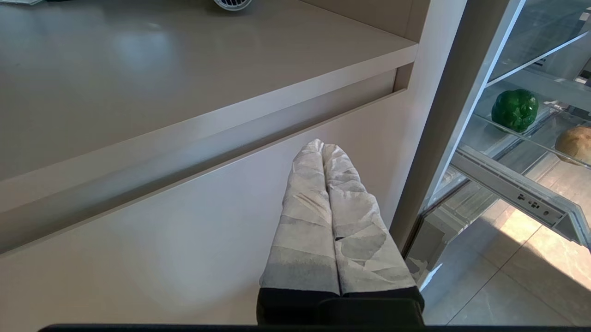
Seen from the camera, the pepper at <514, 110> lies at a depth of 584 millimeters.
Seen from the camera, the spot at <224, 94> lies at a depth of 210 millimeters.
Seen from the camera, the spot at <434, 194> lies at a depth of 536 millimeters.
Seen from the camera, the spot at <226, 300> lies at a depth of 341 millimeters.
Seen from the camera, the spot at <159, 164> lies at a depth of 198 millimeters.
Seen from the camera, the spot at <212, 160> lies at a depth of 224 millimeters.
